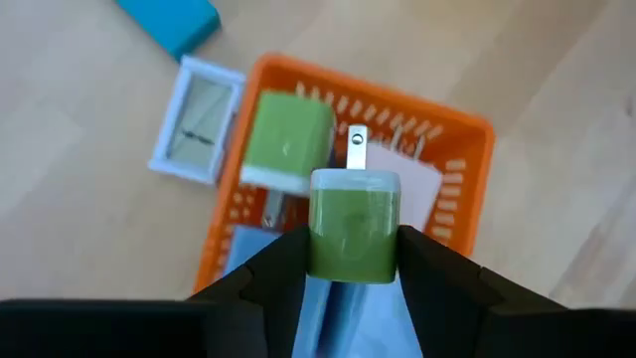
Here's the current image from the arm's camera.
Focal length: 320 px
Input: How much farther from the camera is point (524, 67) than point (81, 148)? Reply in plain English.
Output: The depth gap between point (81, 148) and the farther point (524, 67) is 1.8 inches.
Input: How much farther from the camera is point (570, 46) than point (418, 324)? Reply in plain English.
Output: The depth gap between point (418, 324) and the farther point (570, 46) is 5.5 inches.
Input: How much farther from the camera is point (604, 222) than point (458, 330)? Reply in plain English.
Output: The depth gap between point (458, 330) and the farther point (604, 222) is 6.3 inches.
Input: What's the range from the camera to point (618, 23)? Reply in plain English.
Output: Relative to the camera, point (618, 23) sits at a depth of 9.2 inches.
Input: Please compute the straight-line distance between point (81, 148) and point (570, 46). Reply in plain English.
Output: The real-world distance between point (81, 148) and point (570, 46) is approximately 12.7 inches.
